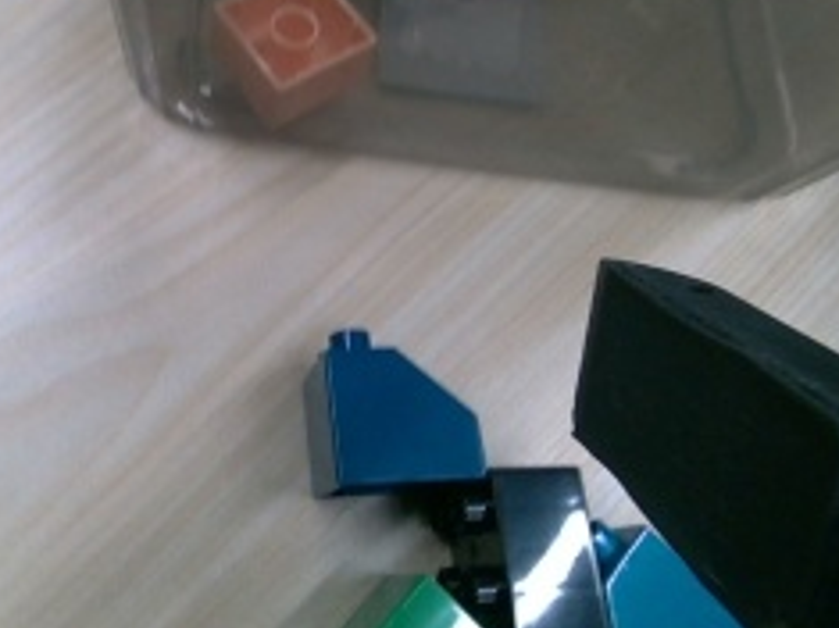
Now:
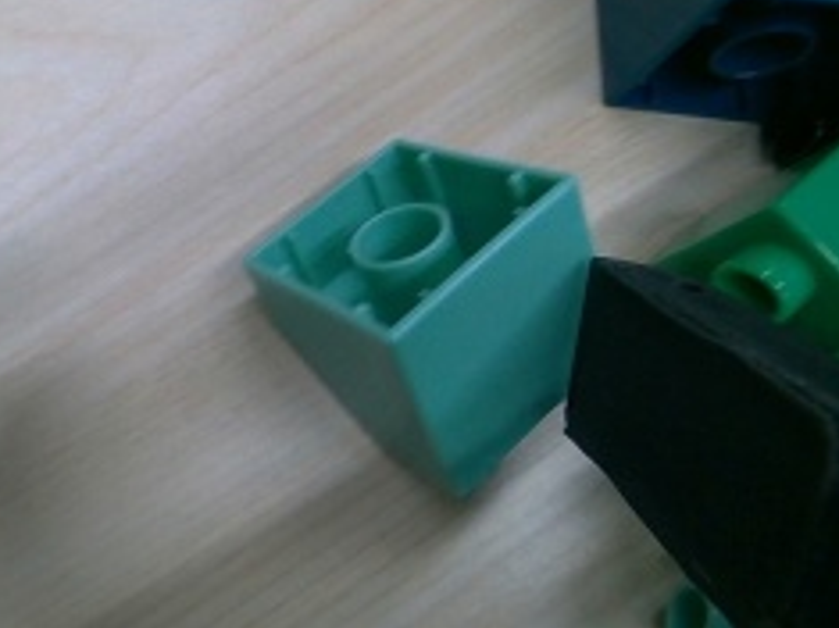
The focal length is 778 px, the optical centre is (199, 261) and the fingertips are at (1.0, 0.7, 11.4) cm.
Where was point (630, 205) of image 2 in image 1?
[334, 575]
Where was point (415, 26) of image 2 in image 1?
[178, 456]
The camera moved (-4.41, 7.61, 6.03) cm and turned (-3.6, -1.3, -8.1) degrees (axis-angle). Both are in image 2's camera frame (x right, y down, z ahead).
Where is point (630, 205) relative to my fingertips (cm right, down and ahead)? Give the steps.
Same point in image 1: (334, 575)
Lens distortion: small
Corrected for the turn = (334, 575) rotated by (3.6, 1.3, 8.1) degrees = (307, 537)
Shift in y = 537 − 205 = 332 px
Pixels from centre = 537 − 261 = 276 px
Depth = (focal length × move down − pixels from centre × move ahead) ÷ shift = (778 × 7.61 − 276 × 6.03) ÷ 332 = (5920.58 − 1664.28) ÷ 332 = 4256.3 ÷ 332 = 12.8 cm
Right of the camera = (x − centre x) × depth ÷ focal length = (630 − 199) × 12.8 ÷ 778 = 7.1 cm
Down from the camera = (y − centre y) × depth ÷ focal length = (205 − 261) × 12.8 ÷ 778 = -0.9 cm
From the fingertips = (right, down, depth) − fingertips = (7.1, -0.9, 12.8) − (1.0, 0.7, 11.4) = (6.1, -1.6, 1.4) cm
Between the fingers? no
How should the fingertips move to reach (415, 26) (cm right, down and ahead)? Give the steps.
Same point in image 1: (178, 456)
Lens distortion: small
Corrected for the turn = (178, 456) rotated by (3.6, 1.3, 8.1) degrees = (172, 401)
Shift in y = 401 − 26 = 375 px
Pixels from centre = 401 − 261 = 140 px
Depth = (focal length × move down − pixels from centre × move ahead) ÷ shift = (778 × 7.61 − 140 × 6.03) ÷ 375 = (5920.58 − 844.2) ÷ 375 = 5076.38 ÷ 375 = 13.5 cm
Right of the camera = (x − centre x) × depth ÷ focal length = (415 − 199) × 13.5 ÷ 778 = 3.7 cm
Down from the camera = (y − centre y) × depth ÷ focal length = (26 − 261) × 13.5 ÷ 778 = -4.1 cm
From the fingertips = (right, down, depth) − fingertips = (3.7, -4.1, 13.5) − (1.0, 0.7, 11.4) = (2.7, -4.8, 2.1) cm
Between the fingers? no
